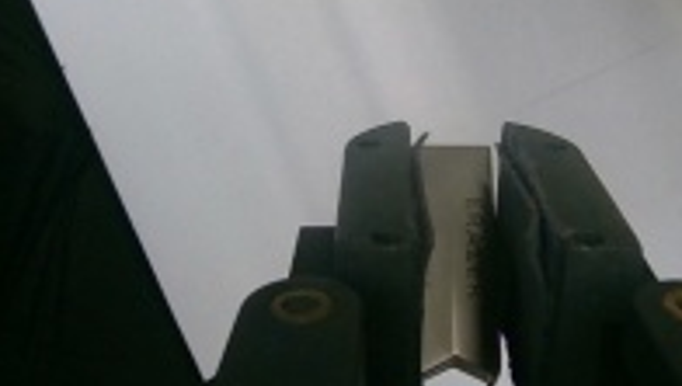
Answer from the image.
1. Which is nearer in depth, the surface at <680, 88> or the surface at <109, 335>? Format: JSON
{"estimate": "surface at <680, 88>"}
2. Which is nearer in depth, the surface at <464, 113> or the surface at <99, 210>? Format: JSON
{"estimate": "surface at <464, 113>"}
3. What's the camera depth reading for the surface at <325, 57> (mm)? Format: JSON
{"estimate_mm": 394}
